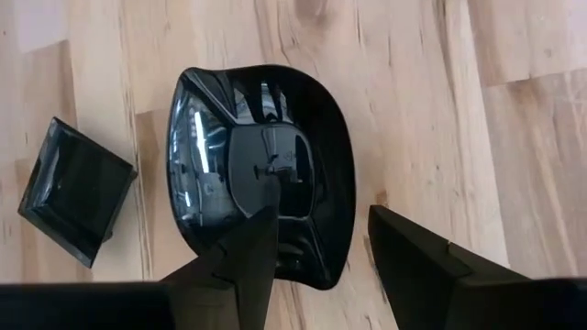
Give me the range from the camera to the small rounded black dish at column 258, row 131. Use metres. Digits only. 0.128
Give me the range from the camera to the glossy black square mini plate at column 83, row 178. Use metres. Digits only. 0.162
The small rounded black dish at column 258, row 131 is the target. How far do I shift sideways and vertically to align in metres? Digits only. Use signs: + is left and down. +0.028, -0.024
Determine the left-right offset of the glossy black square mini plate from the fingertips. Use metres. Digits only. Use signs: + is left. +0.130
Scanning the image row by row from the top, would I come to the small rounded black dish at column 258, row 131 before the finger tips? yes
